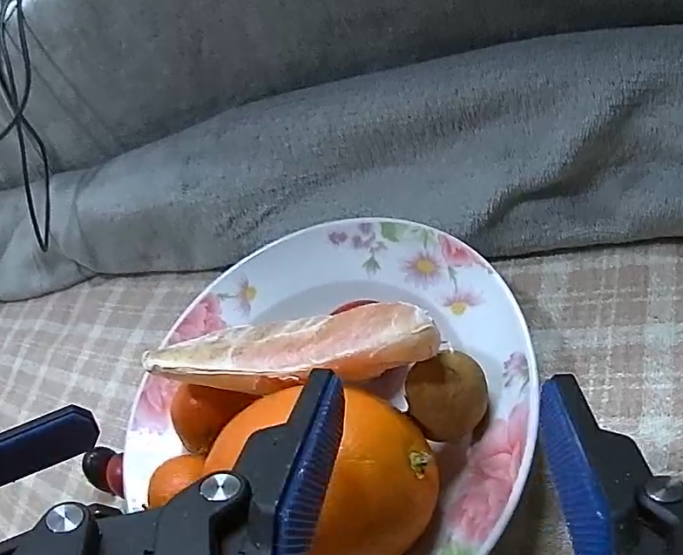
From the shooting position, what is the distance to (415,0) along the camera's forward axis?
0.206 metres

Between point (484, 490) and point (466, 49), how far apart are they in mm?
179

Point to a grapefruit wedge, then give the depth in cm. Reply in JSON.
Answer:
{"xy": [303, 349], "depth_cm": 17.0}

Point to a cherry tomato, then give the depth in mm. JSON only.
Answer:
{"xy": [111, 467], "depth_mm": 233}

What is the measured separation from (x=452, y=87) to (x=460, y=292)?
8.5cm

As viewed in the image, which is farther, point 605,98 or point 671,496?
point 605,98

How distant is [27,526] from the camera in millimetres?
267

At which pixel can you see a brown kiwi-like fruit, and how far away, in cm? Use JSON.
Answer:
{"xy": [447, 393], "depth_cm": 15.8}

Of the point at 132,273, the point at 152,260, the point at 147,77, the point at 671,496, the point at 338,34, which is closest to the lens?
the point at 671,496

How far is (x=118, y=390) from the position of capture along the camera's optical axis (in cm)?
30.1

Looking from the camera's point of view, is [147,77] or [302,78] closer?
[302,78]

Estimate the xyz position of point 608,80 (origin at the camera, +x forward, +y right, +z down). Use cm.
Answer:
(17.4, 9.8, -7.4)

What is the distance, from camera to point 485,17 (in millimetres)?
202

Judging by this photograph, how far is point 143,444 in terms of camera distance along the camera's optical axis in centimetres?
22.1

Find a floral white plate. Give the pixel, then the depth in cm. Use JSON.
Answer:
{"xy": [489, 532], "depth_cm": 13.5}

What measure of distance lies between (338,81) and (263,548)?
0.724 ft

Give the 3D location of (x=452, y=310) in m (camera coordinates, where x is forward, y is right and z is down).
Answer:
(0.198, 0.041, 0.013)

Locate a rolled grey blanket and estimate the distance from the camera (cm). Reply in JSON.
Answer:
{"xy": [608, 136], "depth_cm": 18.3}

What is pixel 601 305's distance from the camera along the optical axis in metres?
0.195

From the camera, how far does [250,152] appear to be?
10.49 inches

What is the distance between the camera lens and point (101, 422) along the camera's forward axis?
292 mm

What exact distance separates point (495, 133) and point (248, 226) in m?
0.136
